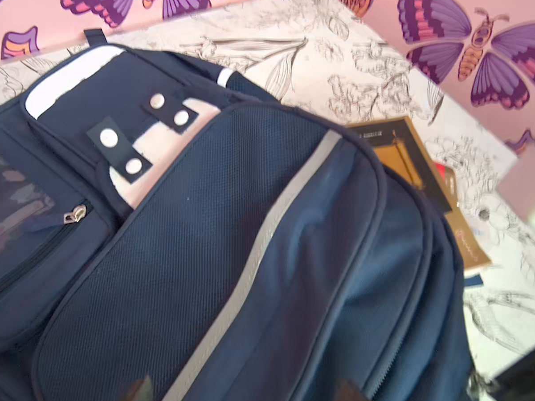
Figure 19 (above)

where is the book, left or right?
right
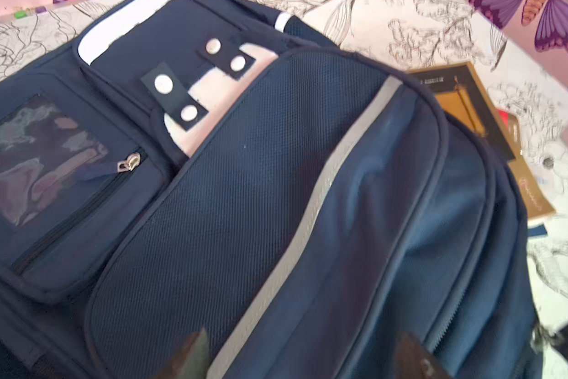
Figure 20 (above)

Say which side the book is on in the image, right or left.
right
